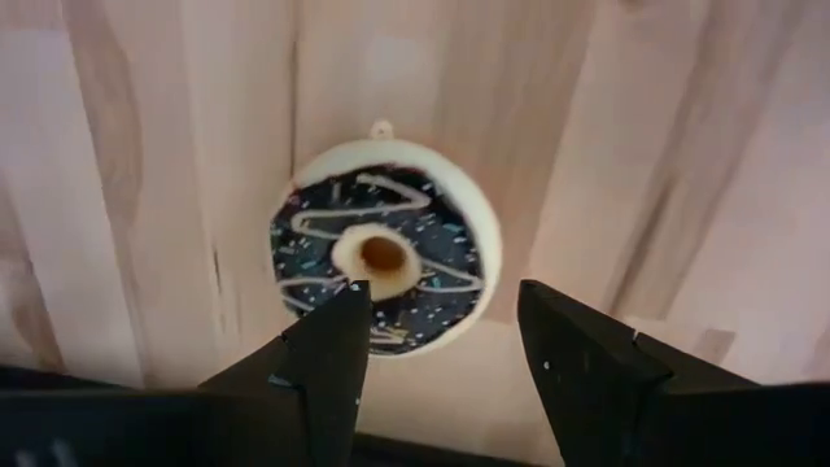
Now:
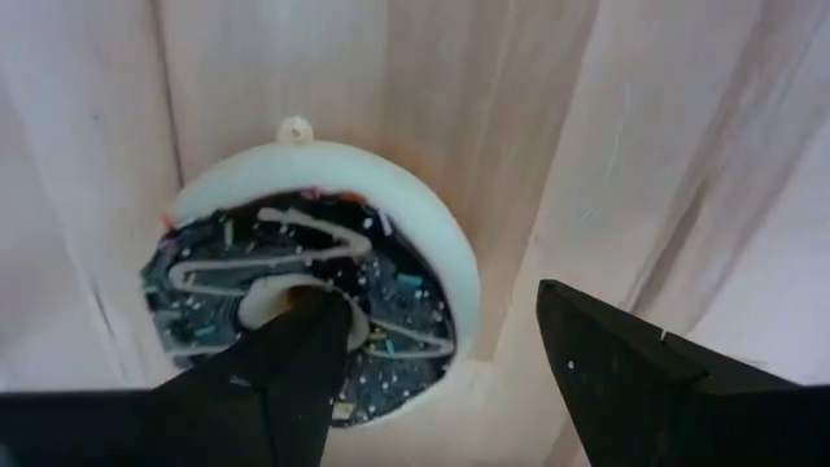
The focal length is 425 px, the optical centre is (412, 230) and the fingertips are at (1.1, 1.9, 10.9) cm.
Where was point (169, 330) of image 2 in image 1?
[283, 263]
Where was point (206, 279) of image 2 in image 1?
[316, 225]
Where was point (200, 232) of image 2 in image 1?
[316, 191]
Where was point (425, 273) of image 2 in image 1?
[465, 227]
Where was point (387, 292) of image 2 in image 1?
[436, 237]
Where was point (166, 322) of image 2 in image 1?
[283, 257]
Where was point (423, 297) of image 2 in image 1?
[460, 242]
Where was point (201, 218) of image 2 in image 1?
[318, 181]
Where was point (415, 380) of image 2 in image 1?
[453, 312]
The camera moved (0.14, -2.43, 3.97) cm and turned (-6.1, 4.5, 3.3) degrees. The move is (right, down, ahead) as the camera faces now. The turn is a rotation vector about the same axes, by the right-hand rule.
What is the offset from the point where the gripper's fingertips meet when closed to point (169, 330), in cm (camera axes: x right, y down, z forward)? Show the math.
Same point in image 1: (283, 263)
Lens distortion: small
With the camera's turn undone = (283, 263) rotated by (6.1, -4.5, -3.3) degrees = (247, 226)
Parallax in y = 226 - 330 = -104 px
Pixels from centre = 226 - 230 = -4 px
Depth = (focal length * move down - pixels from centre * move ahead) / parallax = (425 * (-2.43) - (-4) * 3.97) / (-104) = (-1032.75 - (-15.88)) / (-104) = -1016.87 / (-104) = 9.8 cm
Right of the camera = (x - centre x) * depth / focal length = (169 - 412) * 9.8 / 425 = -5.6 cm
Down from the camera = (y - centre y) * depth / focal length = (330 - 230) * 9.8 / 425 = 2.3 cm
Offset = (right, down, depth) - fingertips = (-5.6, 2.3, 9.8) - (1.1, 1.9, 10.9) = (-6.7, 0.4, -1.1) cm
Between the fingers? no
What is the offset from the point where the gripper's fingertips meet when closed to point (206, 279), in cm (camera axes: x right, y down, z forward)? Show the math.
Same point in image 1: (316, 225)
Lens distortion: small
With the camera's turn undone = (316, 225) rotated by (6.1, -4.5, -3.3) degrees = (278, 186)
Parallax in y = 186 - 279 = -93 px
Pixels from centre = 186 - 230 = -44 px
Depth = (focal length * move down - pixels from centre * move ahead) / parallax = (425 * (-2.43) - (-44) * 3.97) / (-93) = (-1032.75 - (-174.68)) / (-93) = -858.07 / (-93) = 9.2 cm
Right of the camera = (x - centre x) * depth / focal length = (206 - 412) * 9.2 / 425 = -4.5 cm
Down from the camera = (y - centre y) * depth / focal length = (279 - 230) * 9.2 / 425 = 1.1 cm
Offset = (right, down, depth) - fingertips = (-4.5, 1.1, 9.2) - (1.1, 1.9, 10.9) = (-5.6, -0.8, -1.7) cm
Between the fingers? no
